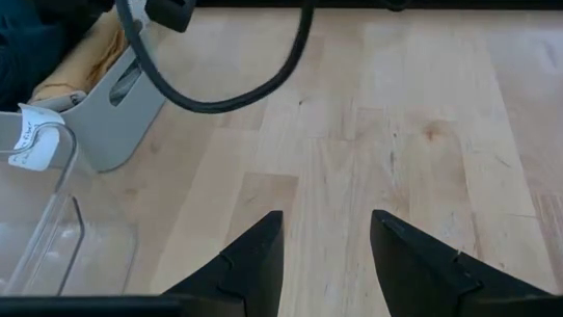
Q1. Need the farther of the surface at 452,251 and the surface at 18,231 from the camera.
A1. The surface at 18,231.

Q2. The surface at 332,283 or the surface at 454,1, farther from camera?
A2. The surface at 454,1.

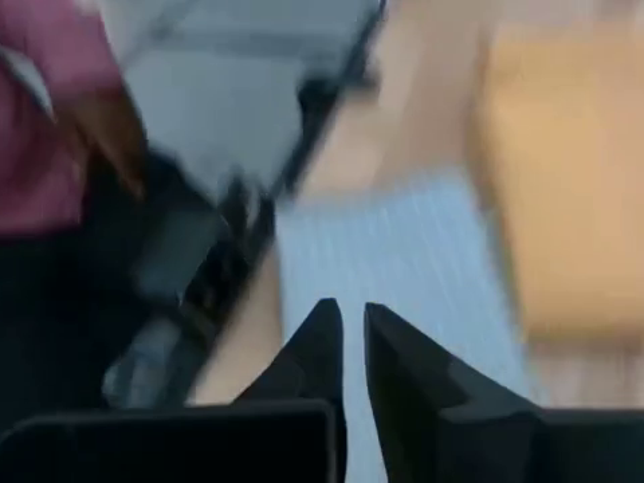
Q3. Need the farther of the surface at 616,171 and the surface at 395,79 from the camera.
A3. The surface at 395,79.

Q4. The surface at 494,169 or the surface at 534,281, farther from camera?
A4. The surface at 494,169.

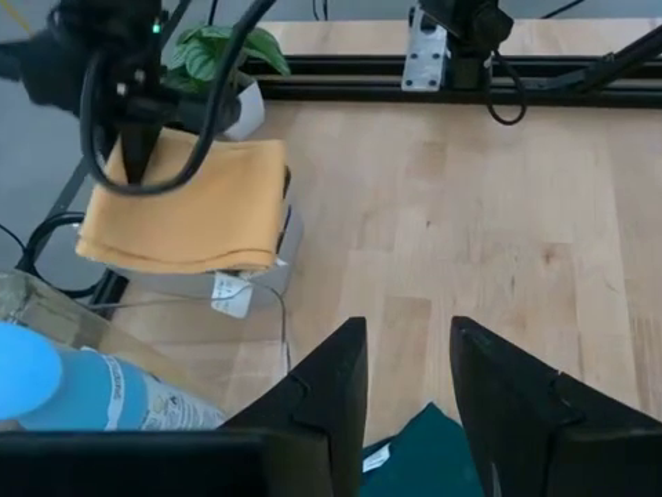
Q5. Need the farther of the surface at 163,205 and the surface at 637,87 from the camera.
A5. The surface at 637,87.

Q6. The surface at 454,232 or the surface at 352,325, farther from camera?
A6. The surface at 454,232.

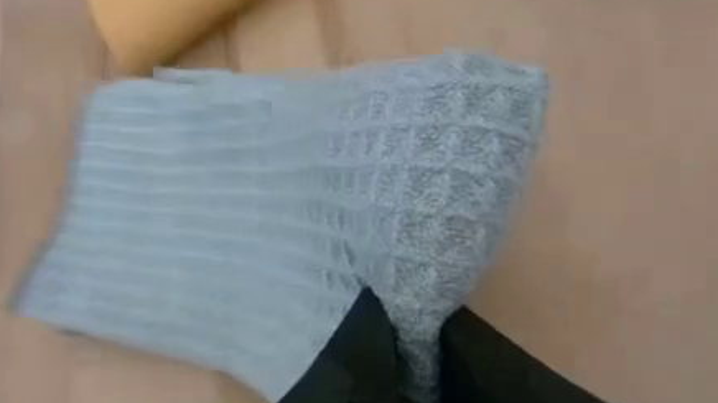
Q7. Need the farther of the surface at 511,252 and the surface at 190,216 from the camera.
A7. The surface at 190,216.

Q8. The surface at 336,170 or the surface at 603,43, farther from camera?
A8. The surface at 603,43.

